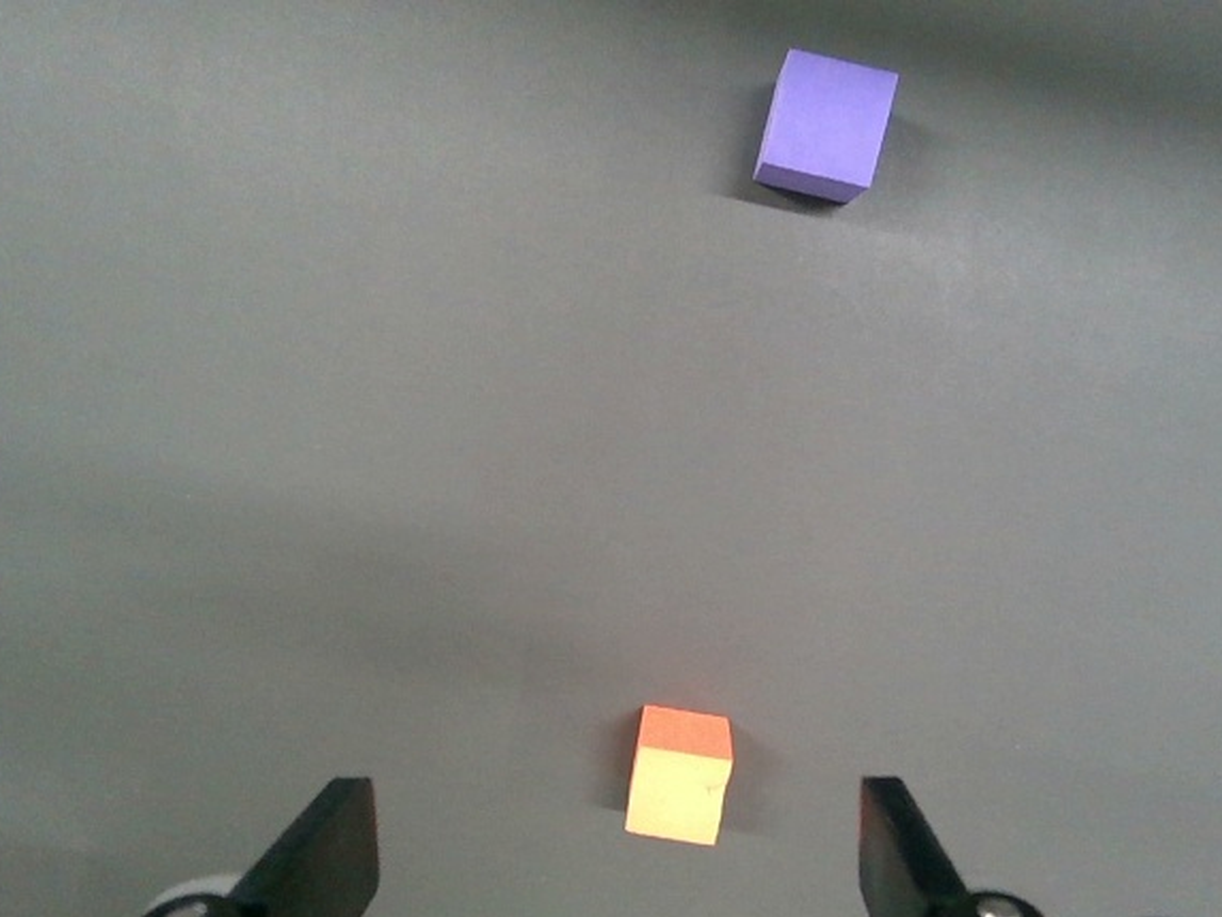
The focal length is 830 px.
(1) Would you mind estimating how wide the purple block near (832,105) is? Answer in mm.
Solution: About 62 millimetres, judging by the image.
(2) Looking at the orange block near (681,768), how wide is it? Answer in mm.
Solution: About 58 millimetres.
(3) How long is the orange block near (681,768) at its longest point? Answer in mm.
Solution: It comes to about 82 millimetres.
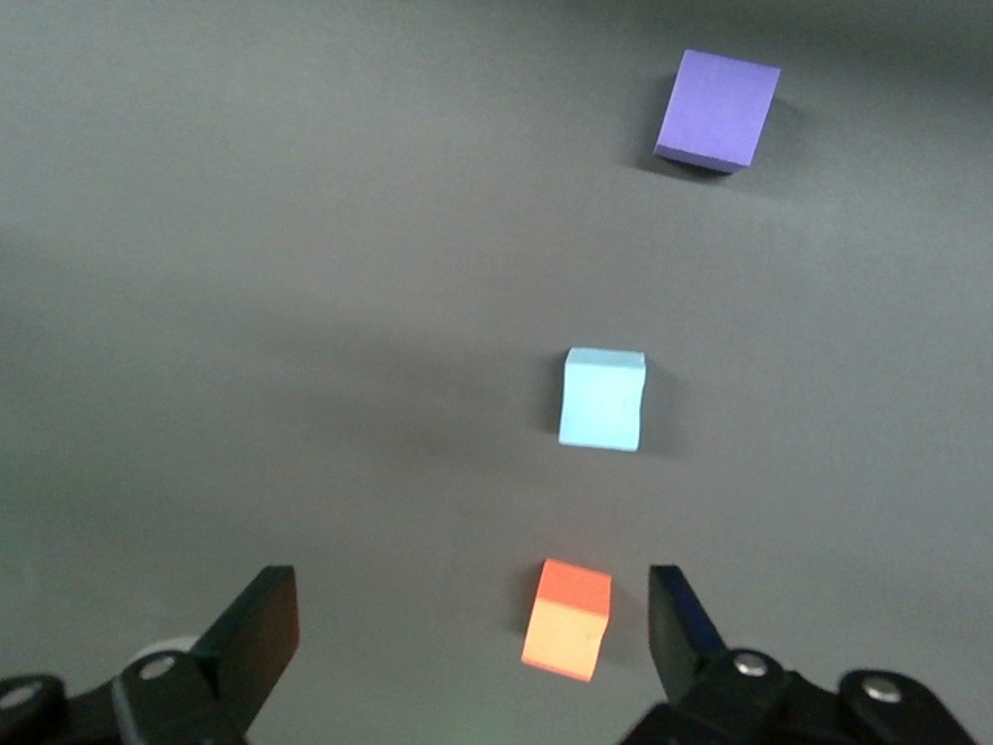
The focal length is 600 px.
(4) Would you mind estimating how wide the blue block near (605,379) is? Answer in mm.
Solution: About 56 millimetres, judging by the image.
